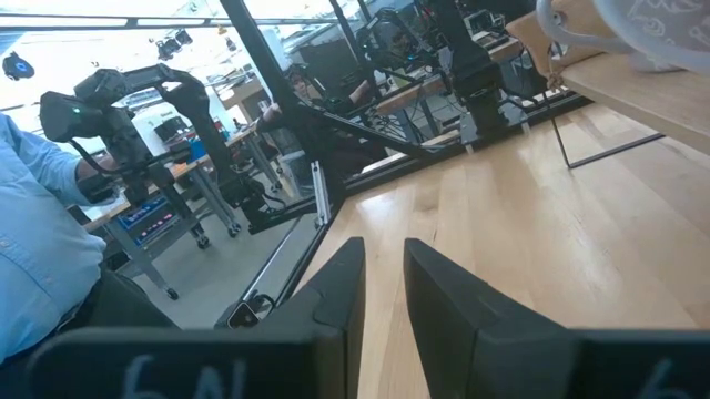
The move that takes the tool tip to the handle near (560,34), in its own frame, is 13 centimetres right, 8 centimetres up and 18 centimetres forward.
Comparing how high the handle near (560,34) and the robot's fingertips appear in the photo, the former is higher.
